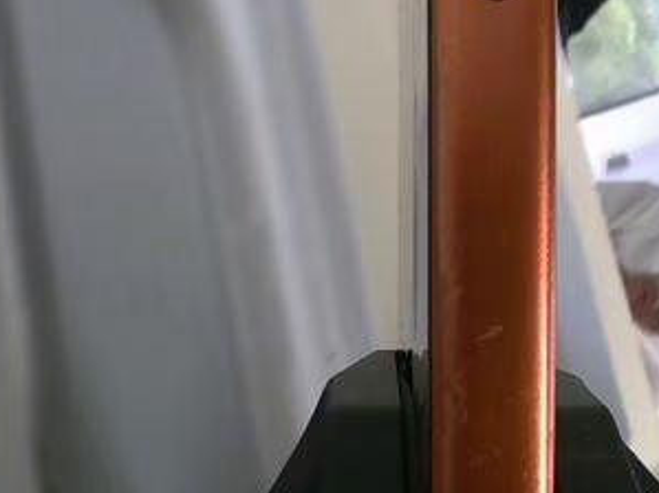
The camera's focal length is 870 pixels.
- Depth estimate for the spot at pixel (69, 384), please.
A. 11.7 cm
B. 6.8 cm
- A
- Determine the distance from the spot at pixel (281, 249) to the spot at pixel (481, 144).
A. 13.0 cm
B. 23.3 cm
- A
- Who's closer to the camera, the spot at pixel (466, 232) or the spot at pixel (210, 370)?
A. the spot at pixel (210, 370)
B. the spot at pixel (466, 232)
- B
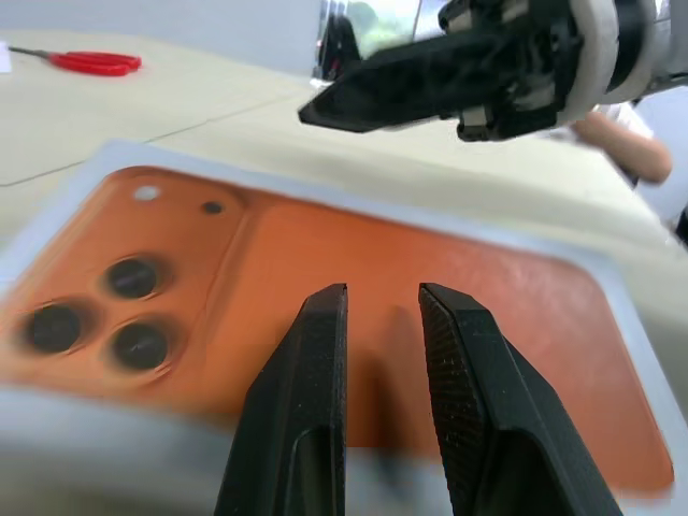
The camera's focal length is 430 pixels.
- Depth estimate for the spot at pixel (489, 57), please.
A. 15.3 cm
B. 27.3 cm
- A
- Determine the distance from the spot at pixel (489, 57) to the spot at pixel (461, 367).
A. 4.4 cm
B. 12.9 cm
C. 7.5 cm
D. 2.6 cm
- B
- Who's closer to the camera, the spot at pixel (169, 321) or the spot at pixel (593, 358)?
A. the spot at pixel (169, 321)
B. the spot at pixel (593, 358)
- A
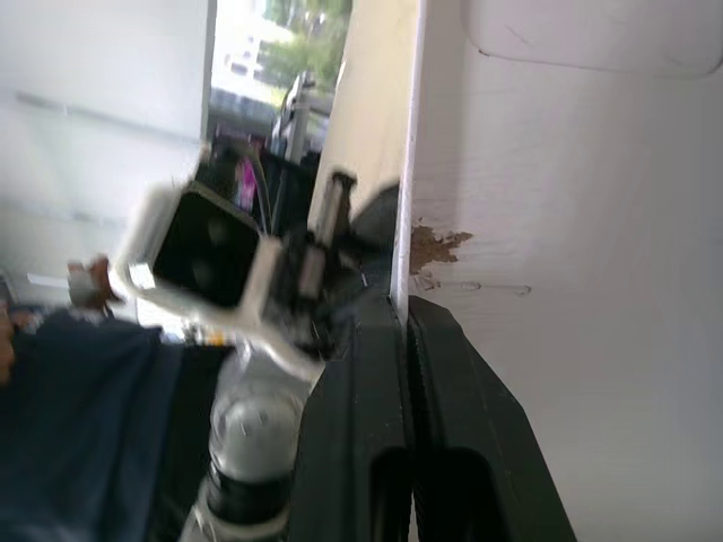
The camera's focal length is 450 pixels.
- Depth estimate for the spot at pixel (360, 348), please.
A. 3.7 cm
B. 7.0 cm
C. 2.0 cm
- B
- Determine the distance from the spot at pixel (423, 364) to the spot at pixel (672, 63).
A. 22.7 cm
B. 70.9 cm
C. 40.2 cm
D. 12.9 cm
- D
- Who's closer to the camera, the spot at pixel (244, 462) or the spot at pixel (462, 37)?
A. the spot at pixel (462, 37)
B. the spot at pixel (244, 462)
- A
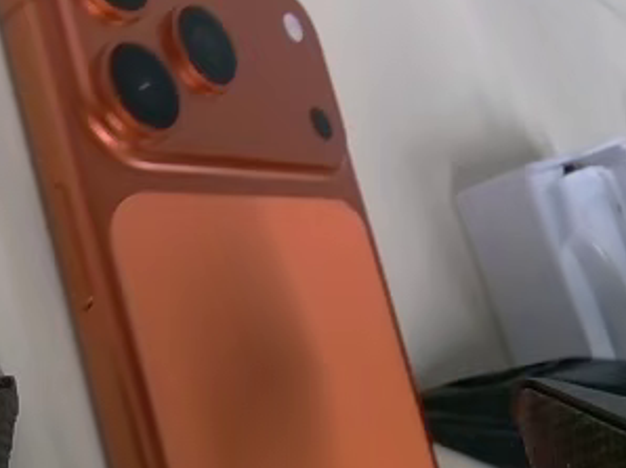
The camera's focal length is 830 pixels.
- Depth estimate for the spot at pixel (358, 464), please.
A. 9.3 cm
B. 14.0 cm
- B
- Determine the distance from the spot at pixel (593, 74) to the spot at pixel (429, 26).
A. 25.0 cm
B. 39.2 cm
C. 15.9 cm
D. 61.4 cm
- C
